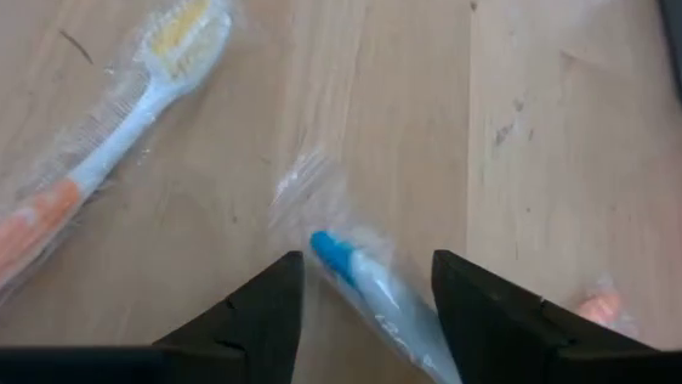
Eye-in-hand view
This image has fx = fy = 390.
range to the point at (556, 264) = 0.140 m
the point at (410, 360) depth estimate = 0.108 m
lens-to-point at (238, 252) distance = 0.105 m
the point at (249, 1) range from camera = 0.136 m
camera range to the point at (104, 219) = 0.097 m
